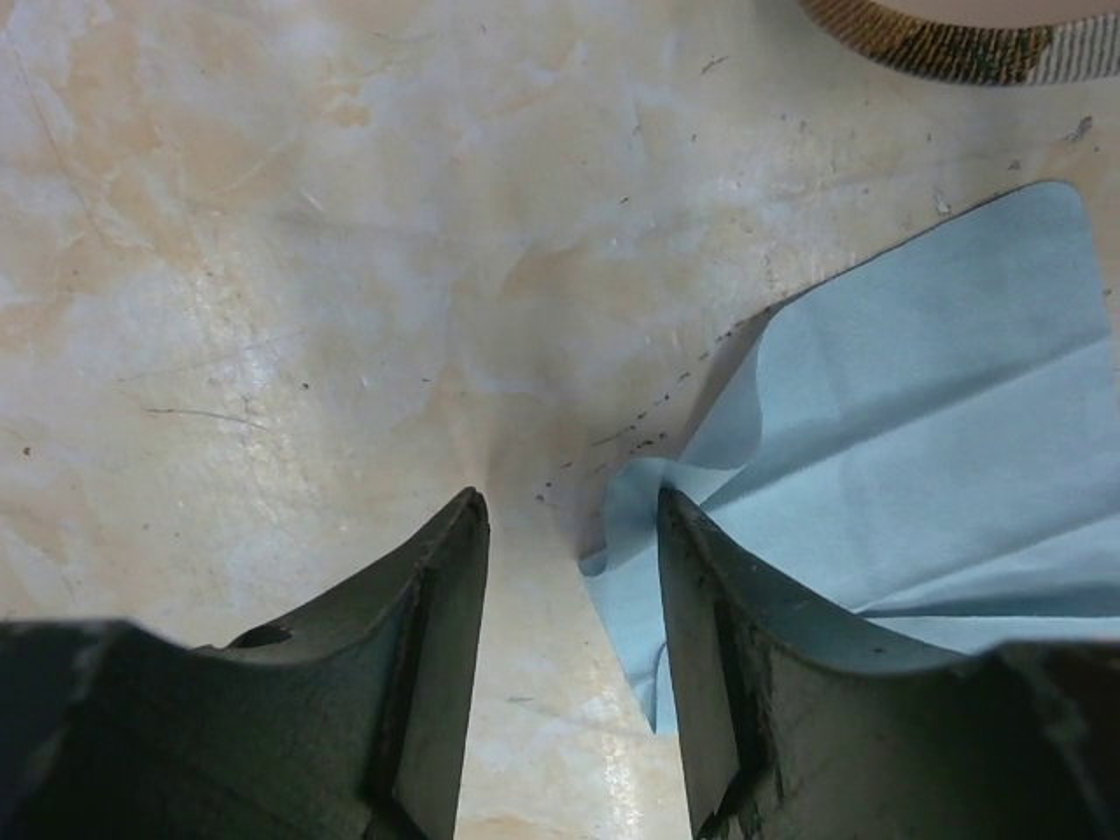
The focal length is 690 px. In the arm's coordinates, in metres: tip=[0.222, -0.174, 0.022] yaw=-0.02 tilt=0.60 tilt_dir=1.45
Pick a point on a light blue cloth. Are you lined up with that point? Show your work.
Light blue cloth: at (907, 447)
Going straight down, the gripper lands at: (570, 489)
Offset right in the image ≈ 0.081 m
Offset up in the image ≈ 0.008 m
Image right, in the arm's axes = (cos(yaw), sin(yaw)) = (cos(-0.02), sin(-0.02)) = (1.000, -0.020)
Image up, in the arm's axes = (-sin(yaw), cos(yaw)) = (0.020, 1.000)
Move = offset right · image right + offset up · image up = 0.081 · (1.000, -0.020) + 0.008 · (0.020, 1.000) = (0.081, 0.006) m
Goal = tip + move = (0.222, -0.174) + (0.081, 0.006) = (0.303, -0.168) m
Distance to move = √(0.081² + 0.006²) = 0.081 m
Lined up (within 0.02 m)? 0.081 ≥ 0.02, so no
